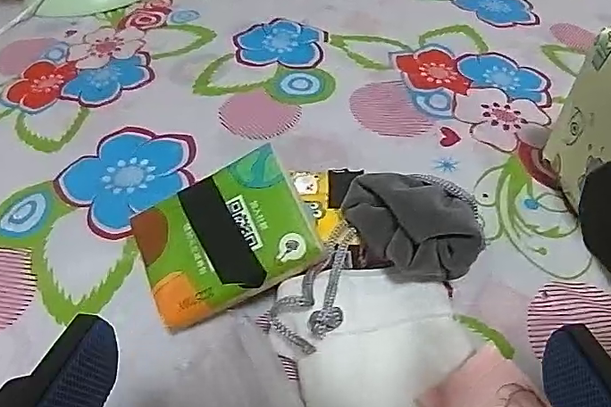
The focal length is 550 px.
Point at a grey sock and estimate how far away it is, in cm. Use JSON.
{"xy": [420, 223], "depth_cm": 21.6}
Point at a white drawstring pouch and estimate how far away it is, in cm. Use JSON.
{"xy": [384, 384], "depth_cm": 18.7}
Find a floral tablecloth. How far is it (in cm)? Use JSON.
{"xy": [232, 80], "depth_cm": 38.4}
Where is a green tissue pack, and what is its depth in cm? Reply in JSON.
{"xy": [223, 236], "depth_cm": 21.7}
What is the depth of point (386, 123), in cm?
34.7
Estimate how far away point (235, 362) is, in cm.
19.6
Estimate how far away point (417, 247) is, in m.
0.218
